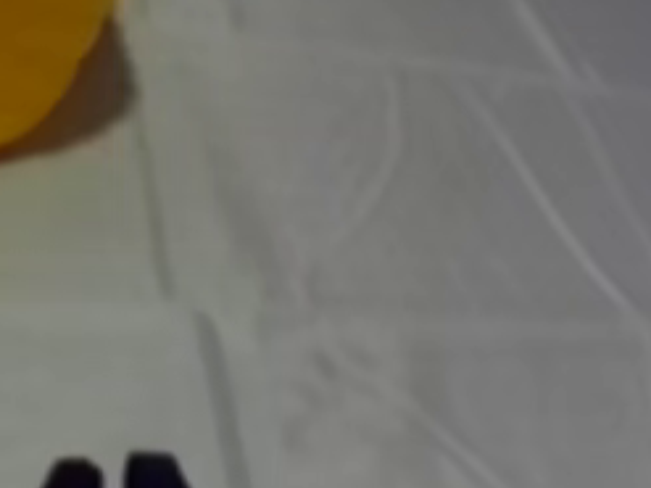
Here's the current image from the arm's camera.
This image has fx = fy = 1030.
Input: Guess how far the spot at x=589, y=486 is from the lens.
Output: roughly 35.2 cm
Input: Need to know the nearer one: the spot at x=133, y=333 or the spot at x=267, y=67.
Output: the spot at x=133, y=333
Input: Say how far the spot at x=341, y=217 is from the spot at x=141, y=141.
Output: roughly 8.6 cm
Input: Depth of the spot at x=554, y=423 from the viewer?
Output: roughly 36.9 cm
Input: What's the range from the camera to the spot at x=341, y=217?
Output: roughly 41.1 cm
